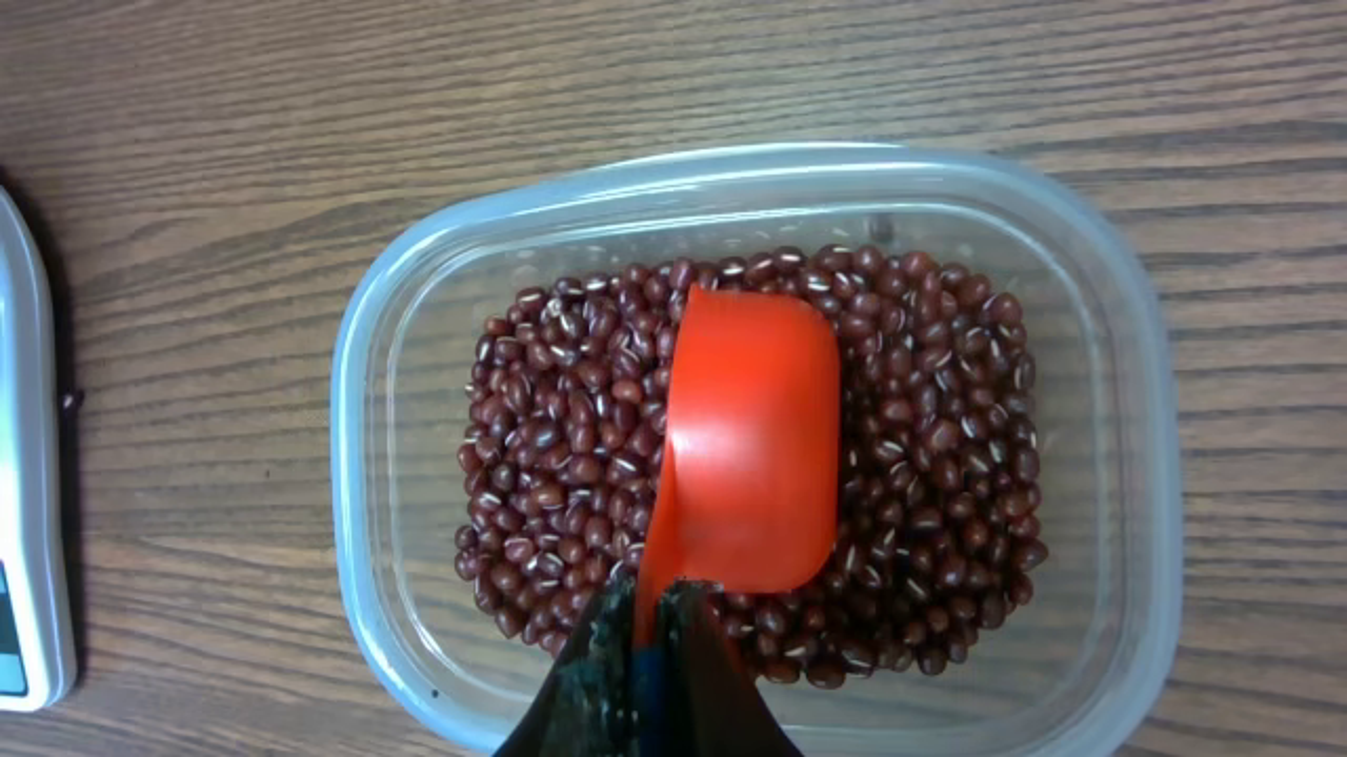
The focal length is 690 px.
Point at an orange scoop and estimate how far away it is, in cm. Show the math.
Pixel: (741, 535)
Edges: (731, 588), (777, 298)
Size in the image = √((777 − 731)² + (588 − 298)²) = 294 px
True size ≈ 5.6 cm
Depth = focal length × true size / size in the image = 690 × 5.6 / 294 = 13.1 cm
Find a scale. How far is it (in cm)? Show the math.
Pixel: (34, 606)
Edges: (37, 259), (37, 709)
Size in the image = 709 − 259 = 450 px
True size ≈ 16.7 cm
Depth = focal length × true size / size in the image = 690 × 16.7 / 450 = 25.6 cm
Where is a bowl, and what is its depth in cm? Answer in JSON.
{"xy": [569, 217], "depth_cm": 13.6}
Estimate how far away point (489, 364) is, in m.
0.175
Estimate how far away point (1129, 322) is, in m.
0.110
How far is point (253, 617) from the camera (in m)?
0.243
